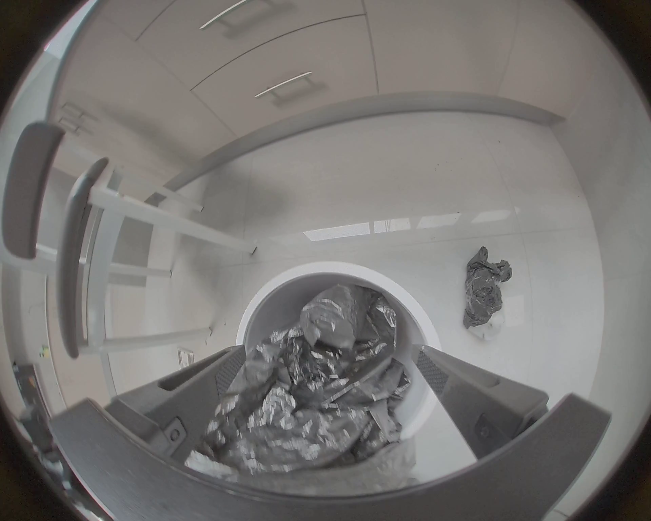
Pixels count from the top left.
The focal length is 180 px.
So how far away from us is the spot at column 341, row 126 in this picture? (in cm)
approx. 49.7 cm
What's the spatial distance between the spot at column 400, row 168 and the spot at column 433, row 158? (in cm)
approx. 10.7 cm
Range to the spot at column 285, row 285? (in cm)
approx. 19.4 cm
does the spot at column 333, row 156 sit further than 100 cm away from the lens
no
Say which is more distant from the camera: the spot at column 400, row 168 or the spot at column 213, row 220.
the spot at column 213, row 220
What's the camera depth reading for the spot at column 347, row 158? (in cm)
approx. 47.0 cm
